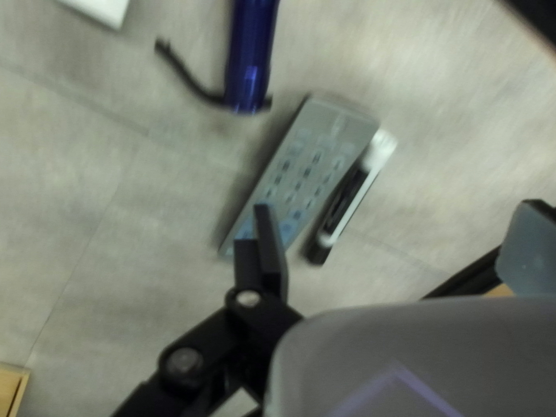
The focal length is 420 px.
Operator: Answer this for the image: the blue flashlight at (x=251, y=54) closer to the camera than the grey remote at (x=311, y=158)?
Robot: Yes.
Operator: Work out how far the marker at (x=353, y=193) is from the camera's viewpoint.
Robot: About 11.5 in.
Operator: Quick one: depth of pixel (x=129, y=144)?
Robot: About 10.5 in.
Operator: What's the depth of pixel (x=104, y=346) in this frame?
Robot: About 16.9 in.
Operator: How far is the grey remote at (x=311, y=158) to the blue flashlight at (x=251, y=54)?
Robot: About 3.1 in.
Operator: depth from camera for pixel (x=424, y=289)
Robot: About 15.9 in.
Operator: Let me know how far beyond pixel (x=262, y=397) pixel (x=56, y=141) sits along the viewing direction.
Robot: About 6.0 in.
